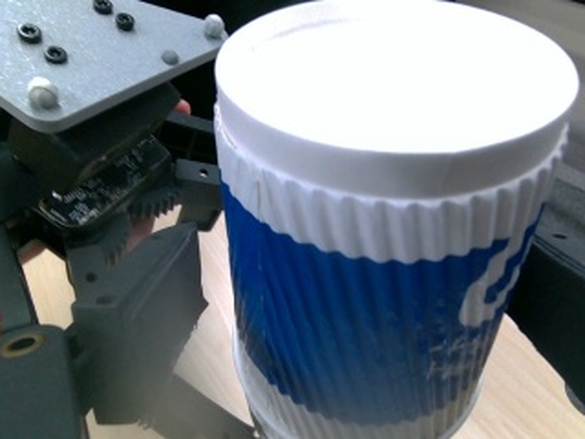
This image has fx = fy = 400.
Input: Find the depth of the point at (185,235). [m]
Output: 0.086 m
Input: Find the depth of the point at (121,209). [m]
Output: 0.145 m
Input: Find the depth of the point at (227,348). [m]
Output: 0.428 m
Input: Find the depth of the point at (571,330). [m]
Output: 0.071 m
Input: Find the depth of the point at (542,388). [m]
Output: 0.377 m
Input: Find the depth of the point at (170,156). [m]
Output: 0.154 m
